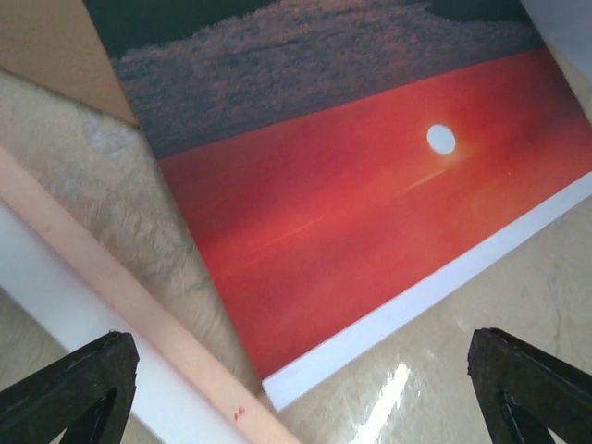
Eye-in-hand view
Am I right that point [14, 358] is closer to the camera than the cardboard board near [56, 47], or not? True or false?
true

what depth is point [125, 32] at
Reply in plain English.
Approximately 219 millimetres.

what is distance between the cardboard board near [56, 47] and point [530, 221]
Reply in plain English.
349 millimetres

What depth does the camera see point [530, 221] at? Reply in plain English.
286 millimetres.

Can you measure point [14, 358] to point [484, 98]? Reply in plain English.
Roughly 365 millimetres.

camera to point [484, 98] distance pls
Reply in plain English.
Roughly 308 millimetres.

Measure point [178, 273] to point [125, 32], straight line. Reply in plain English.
Just about 152 millimetres.

